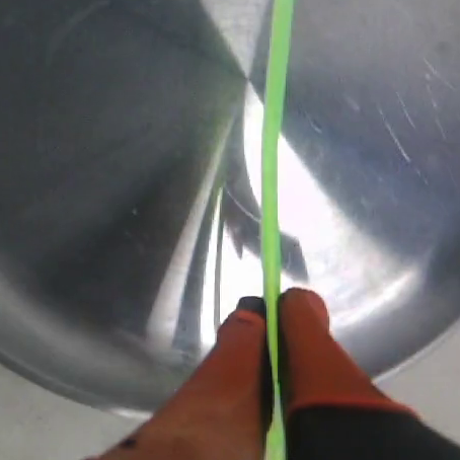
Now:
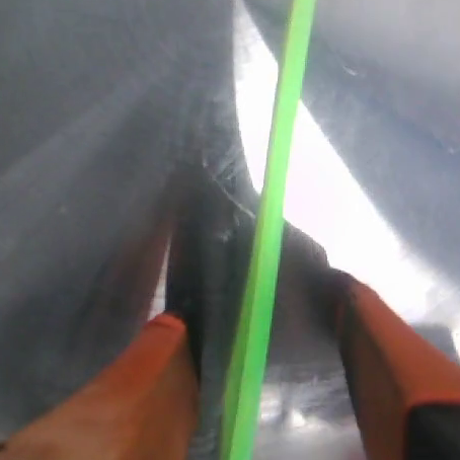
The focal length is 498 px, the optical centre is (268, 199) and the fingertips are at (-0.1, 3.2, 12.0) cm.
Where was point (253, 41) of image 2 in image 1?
[258, 108]
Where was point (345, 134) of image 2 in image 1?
[314, 168]
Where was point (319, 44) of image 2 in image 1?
[298, 112]
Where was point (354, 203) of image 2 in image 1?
[320, 209]
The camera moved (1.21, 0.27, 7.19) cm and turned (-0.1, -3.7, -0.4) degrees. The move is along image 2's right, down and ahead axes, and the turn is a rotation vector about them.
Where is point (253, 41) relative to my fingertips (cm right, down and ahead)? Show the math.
Match in image 1: (258, 108)
Lens distortion: small
With the camera's turn undone = (258, 108) rotated by (0.1, 3.7, 0.4) degrees = (291, 107)
Disparity in y = 107 - 41 = 66 px
Pixels from centre = 107 - 199 = -92 px
Depth = (focal length * move down - pixels from centre * move ahead) / disparity = (498 * 0.27 - (-92) * 7.19) / 66 = (134.46 - (-661.48)) / 66 = 795.94 / 66 = 12.1 cm
Right of the camera = (x - centre x) * depth / focal length = (253 - 268) * 12.1 / 498 = -0.4 cm
Down from the camera = (y - centre y) * depth / focal length = (41 - 199) * 12.1 / 498 = -3.8 cm
Offset = (right, down, depth) - fingertips = (-0.4, -3.8, 12.1) - (-0.1, 3.2, 12.0) = (-0.3, -7.0, 0.1) cm
Between the fingers? no
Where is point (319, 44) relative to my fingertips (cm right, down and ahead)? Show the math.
Match in image 1: (298, 112)
Lens distortion: small
With the camera's turn undone = (298, 112) rotated by (0.1, 3.7, 0.4) degrees = (331, 111)
Disparity in y = 111 - 44 = 67 px
Pixels from centre = 111 - 199 = -88 px
Depth = (focal length * move down - pixels from centre * move ahead) / disparity = (498 * 0.27 - (-88) * 7.19) / 67 = (134.46 - (-632.72)) / 67 = 767.18 / 67 = 11.5 cm
Right of the camera = (x - centre x) * depth / focal length = (319 - 268) * 11.5 / 498 = 1.2 cm
Down from the camera = (y - centre y) * depth / focal length = (44 - 199) * 11.5 / 498 = -3.6 cm
Offset = (right, down, depth) - fingertips = (1.2, -3.6, 11.5) - (-0.1, 3.2, 12.0) = (1.3, -6.8, -0.5) cm
Between the fingers? no
